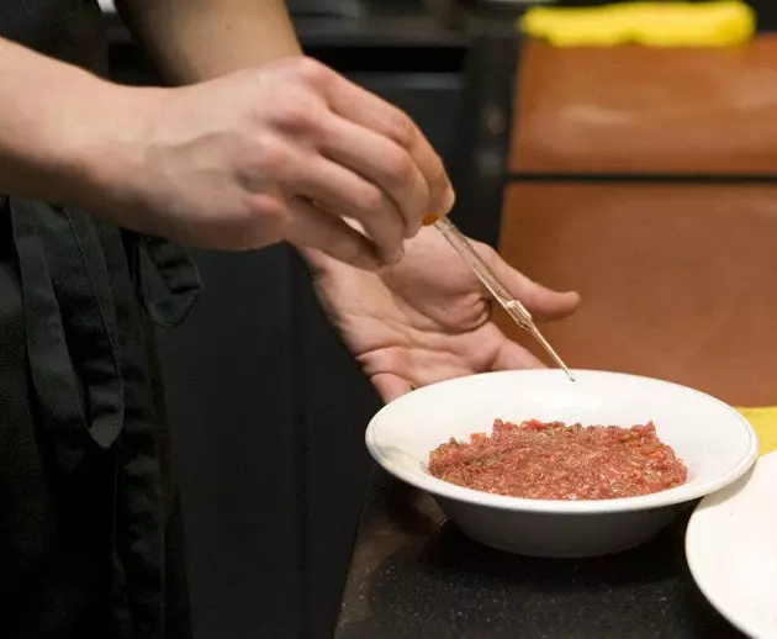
Work out how long the raw minced meat is. A rough figure will do. Answer: My estimate is 128mm.
Report the longest visible dimension of the white bowl seen at (569, 404). A rough figure will do. Answer: Roughly 201mm.
What depth does the camera see the white bowl seen at (569, 404) at? A rough figure will do. Answer: Somewhere near 892mm.
